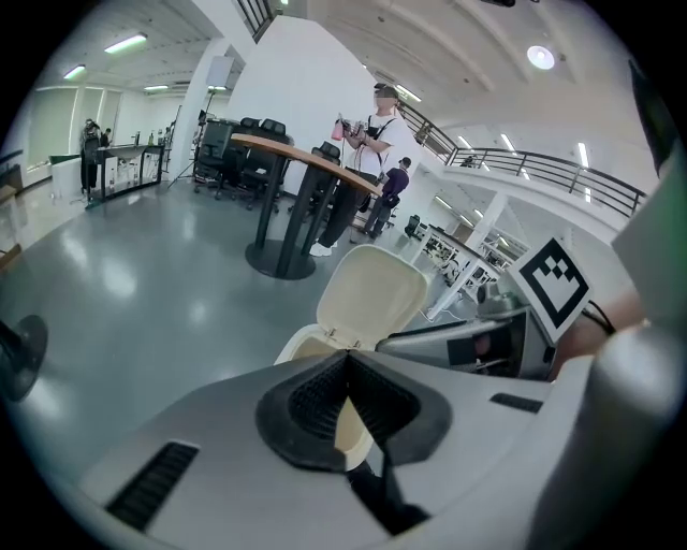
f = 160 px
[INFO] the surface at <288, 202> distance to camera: 99 in
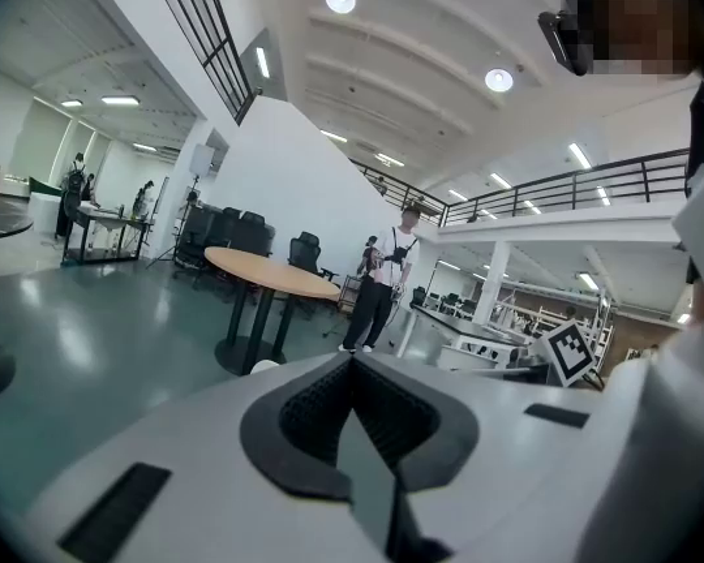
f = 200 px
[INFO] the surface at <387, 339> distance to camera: 117 in
